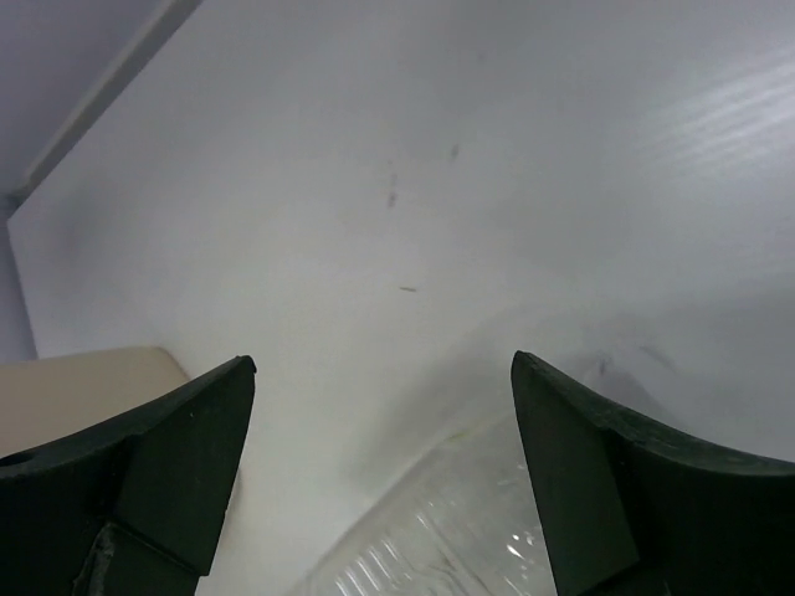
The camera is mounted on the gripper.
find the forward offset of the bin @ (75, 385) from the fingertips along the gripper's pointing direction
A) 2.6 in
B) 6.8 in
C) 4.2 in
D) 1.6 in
C
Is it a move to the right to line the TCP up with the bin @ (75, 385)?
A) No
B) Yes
A
